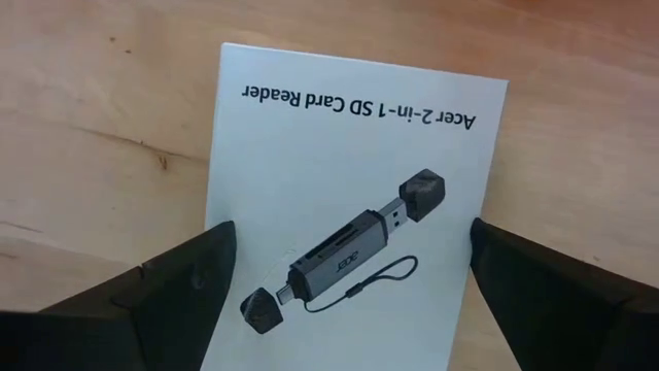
1. What is the true 3D distance from the flat white packet seen at <350, 196> to the spot at <534, 110> (centimetres)? Roughly is fine. Leave out the unit.
7
2. depth of the spot at <504, 38>
Measure in centimetres. Roughly is fine. Leave out the unit.
11
3. Not the pixel distance, the real one: how far is the spot at <212, 23> from the spot at <564, 333> (centimetres)? Roughly is fine. Leave out the unit.
13
